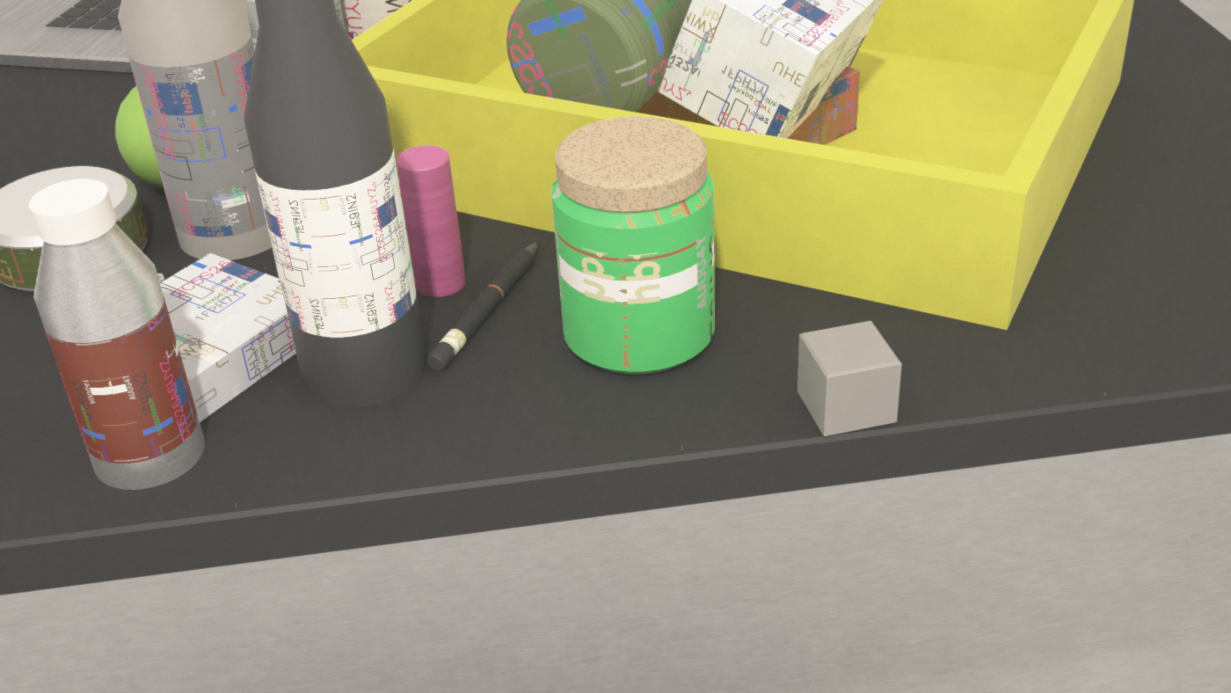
* **closer to camera (point (694, 88) vs the jar at (635, 244)):** The jar at (635, 244).
* **distance from camera to the cylinder at (431, 220):** 27.3 inches.
* **straight-line distance the bottle at (112, 340) to the block at (848, 378):** 12.1 inches.
* **camera proximity the block at (848, 378) vs point (251, 28):** The block at (848, 378).
* **sensor-to-bottle at (112, 340) distance:** 22.2 inches.
* **farther item, point (103, 343) vs point (846, 232):** Point (846, 232).
* **far object point (75, 7) vs point (994, 181):** Point (75, 7).
* **lens-to-point (503, 297) distance:** 28.1 inches.
